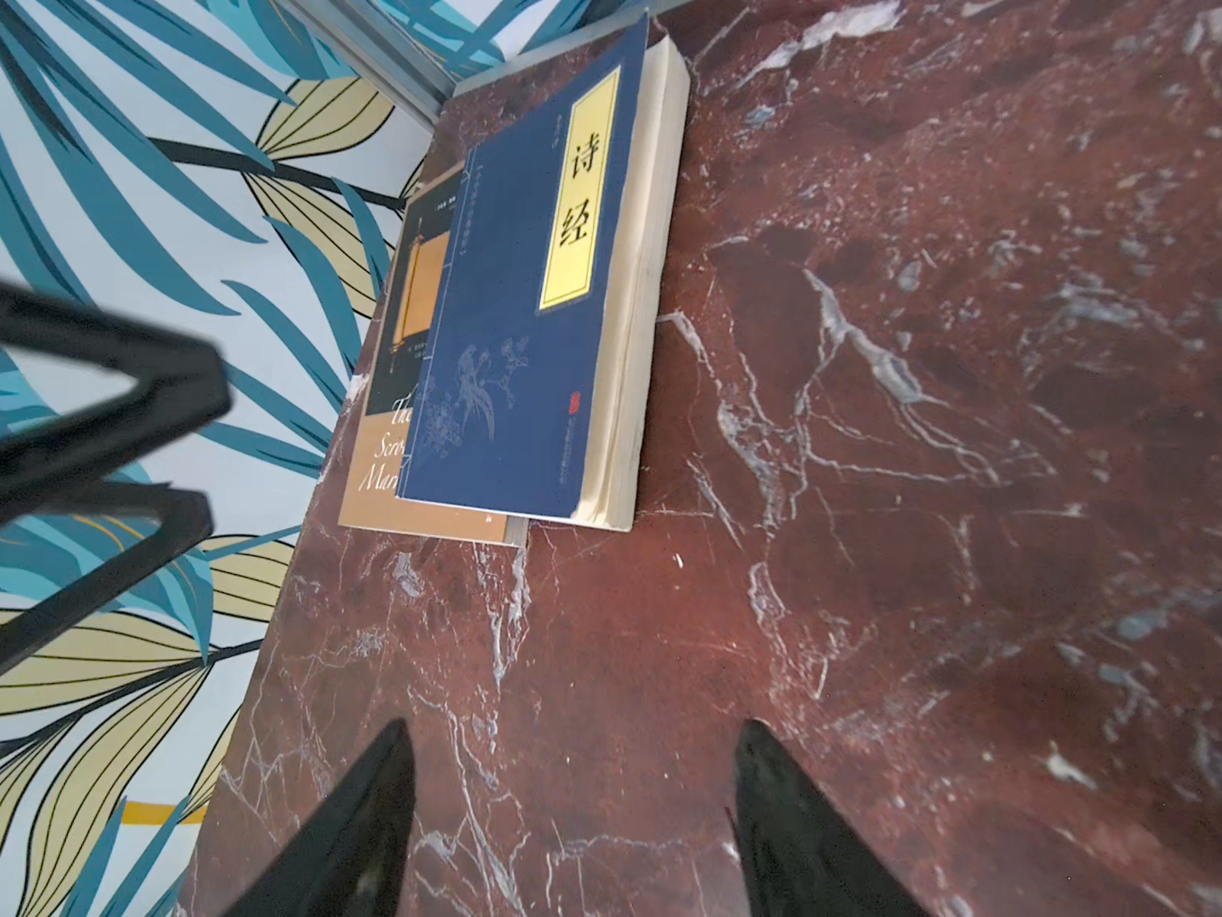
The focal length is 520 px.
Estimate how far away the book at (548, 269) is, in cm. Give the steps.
True span ≈ 18.5 cm
Opposite edges: (514, 513), (576, 78)
Span in pixels = √((576 - 514)² + (513 - 78)²) = 439 px
Distance from the camera = focal length · true span / span in pixels = 520 · 18.5 / 439 = 21.9 cm
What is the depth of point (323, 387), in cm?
43.1
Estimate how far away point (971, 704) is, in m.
0.124
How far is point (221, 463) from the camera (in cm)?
38.9
